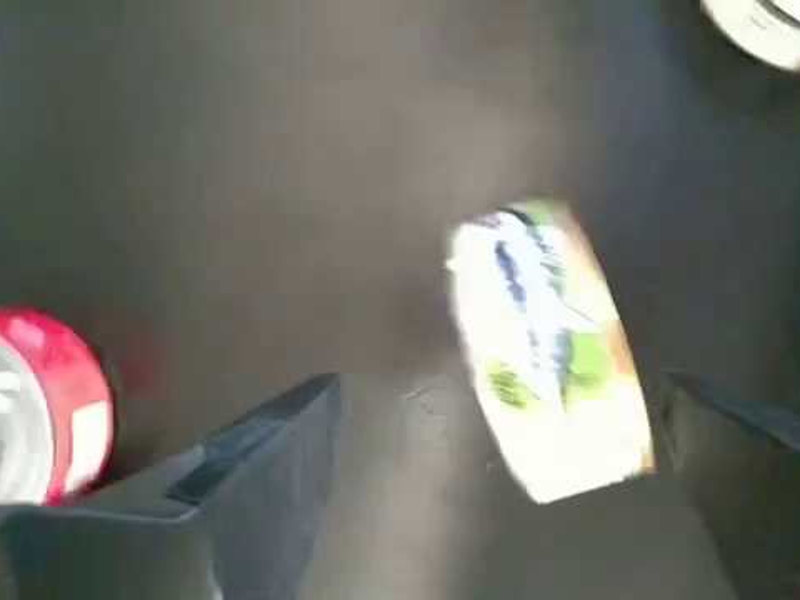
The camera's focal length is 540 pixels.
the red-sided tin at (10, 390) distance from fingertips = 19.1 centimeters
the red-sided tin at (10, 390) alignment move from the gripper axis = 17.1 centimeters to the left, then 4.3 centimeters down
